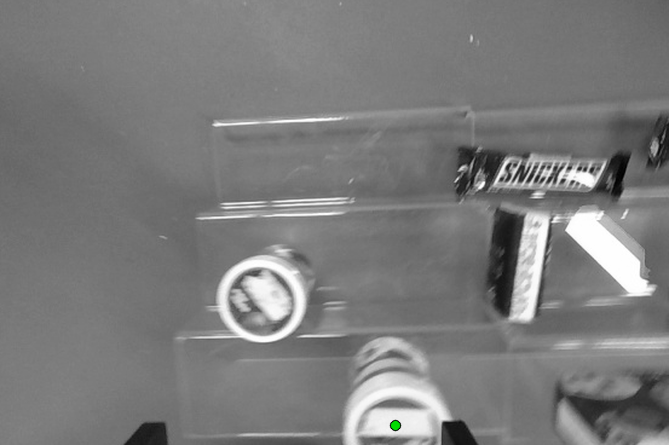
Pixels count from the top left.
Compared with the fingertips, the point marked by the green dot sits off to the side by 4.0 centimetres right.
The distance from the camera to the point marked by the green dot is 23.3 centimetres.
